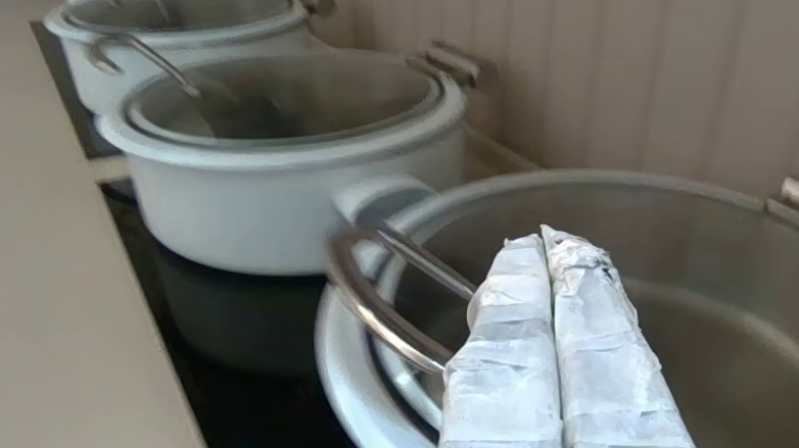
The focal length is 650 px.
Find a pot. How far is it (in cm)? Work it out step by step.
Location: (348, 148)
Edge pixels: (134, 182), (462, 146)
Size in pixels = √((462 - 134)² + (182 - 146)²) = 330 px
Actual size ≈ 29.1 cm
Distance = focal length × actual size / size in pixels = 650 × 29.1 / 330 = 57.3 cm
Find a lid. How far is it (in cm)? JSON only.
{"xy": [784, 337], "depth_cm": 44.8}
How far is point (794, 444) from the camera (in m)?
0.397
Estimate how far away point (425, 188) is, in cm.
54.2
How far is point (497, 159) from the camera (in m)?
0.782
